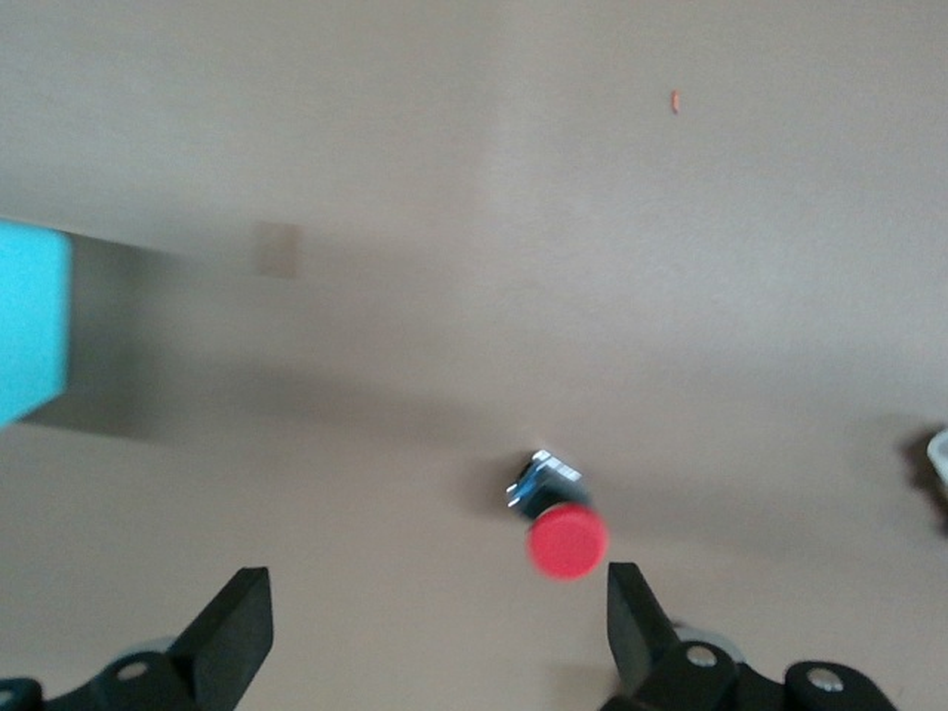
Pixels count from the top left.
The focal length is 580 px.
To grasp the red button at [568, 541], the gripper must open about 4.0 cm.
